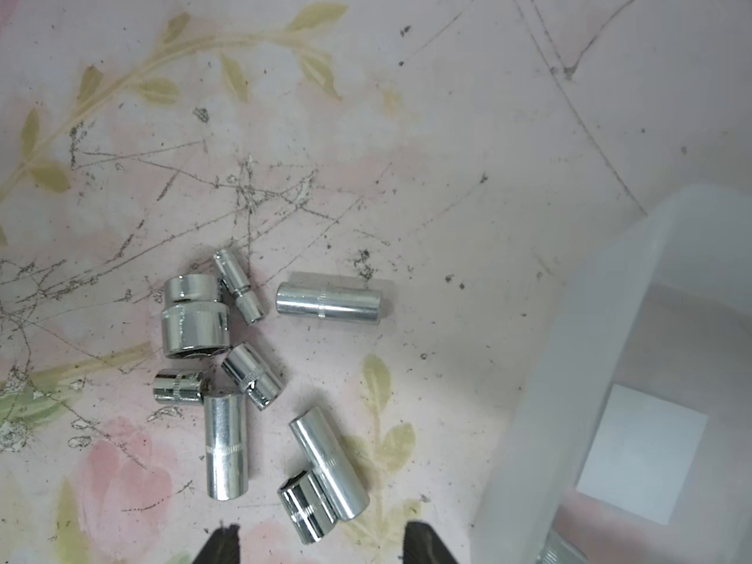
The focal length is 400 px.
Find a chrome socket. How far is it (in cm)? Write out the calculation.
Position in the image: (247, 367)
Endpoints: (229, 352), (275, 398)
Span in pixels = sqrt((275 - 229)**2 + (398 - 352)**2) = 65 px
Real span ~ 2.9 cm
Depth = focal length * real span / span in pixels = 400 * 2.9 / 65 = 17.8 cm
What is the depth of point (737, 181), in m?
0.154
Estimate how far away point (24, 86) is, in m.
0.226
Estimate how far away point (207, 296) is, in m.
0.181
